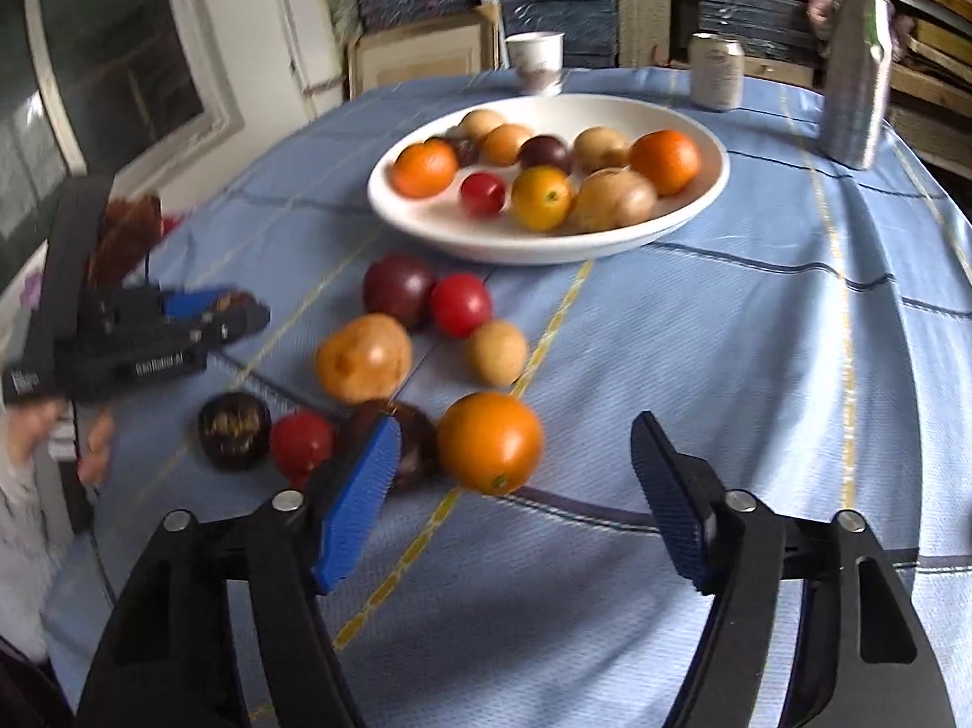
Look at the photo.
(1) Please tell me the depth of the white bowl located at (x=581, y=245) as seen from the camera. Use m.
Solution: 0.190
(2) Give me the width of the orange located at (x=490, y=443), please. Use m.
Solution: 0.036
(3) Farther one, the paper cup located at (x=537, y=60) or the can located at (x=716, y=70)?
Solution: paper cup
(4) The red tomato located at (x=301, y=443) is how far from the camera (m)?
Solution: 0.142
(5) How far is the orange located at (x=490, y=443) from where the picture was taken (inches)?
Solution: 5.0
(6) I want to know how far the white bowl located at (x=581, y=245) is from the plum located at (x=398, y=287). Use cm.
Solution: 8.9
